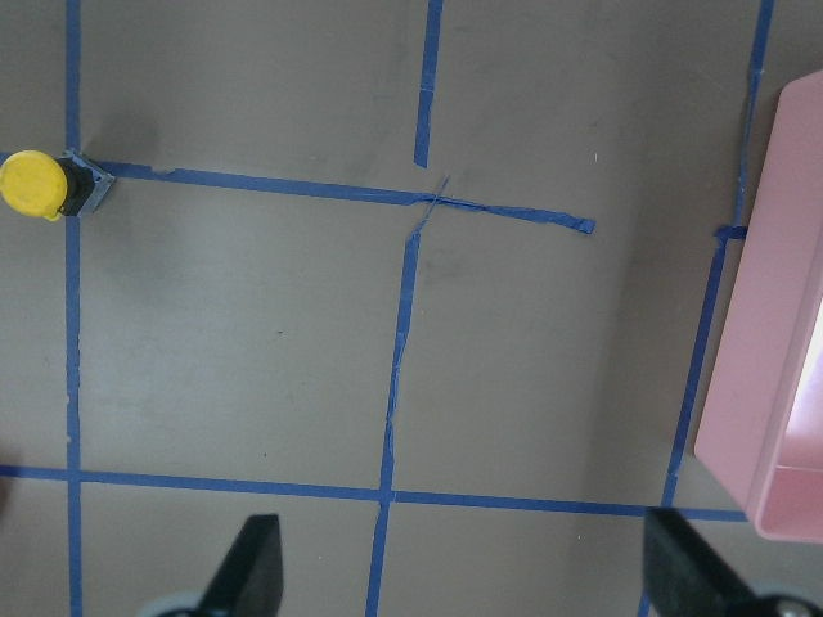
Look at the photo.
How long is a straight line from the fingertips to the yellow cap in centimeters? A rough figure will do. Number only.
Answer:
33
